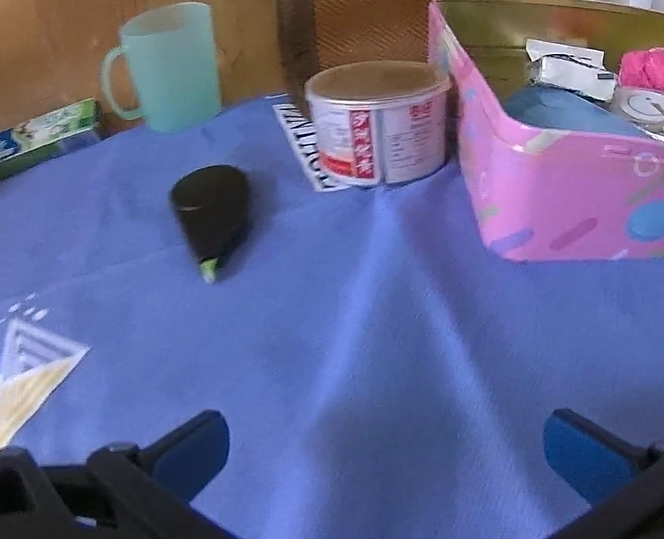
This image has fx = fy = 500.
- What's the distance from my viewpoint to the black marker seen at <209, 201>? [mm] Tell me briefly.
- About 272 millimeters.
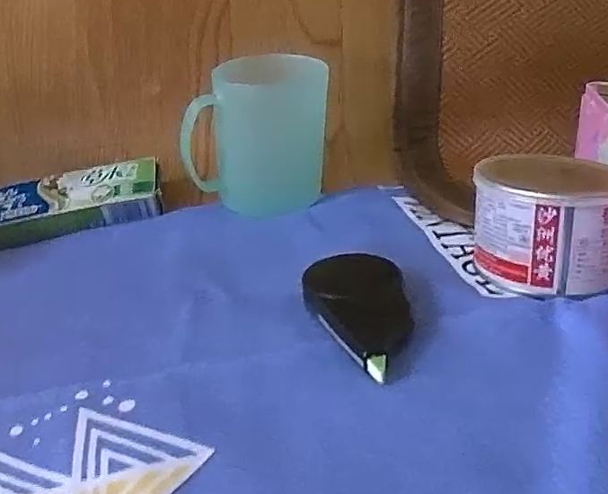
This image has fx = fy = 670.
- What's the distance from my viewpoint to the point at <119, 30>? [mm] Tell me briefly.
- About 499 millimeters.
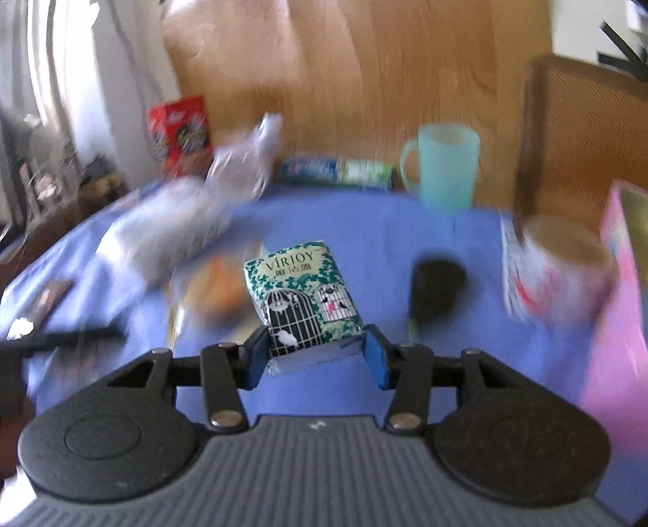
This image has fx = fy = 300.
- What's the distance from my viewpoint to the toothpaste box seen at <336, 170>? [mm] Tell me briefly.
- About 469 millimeters.
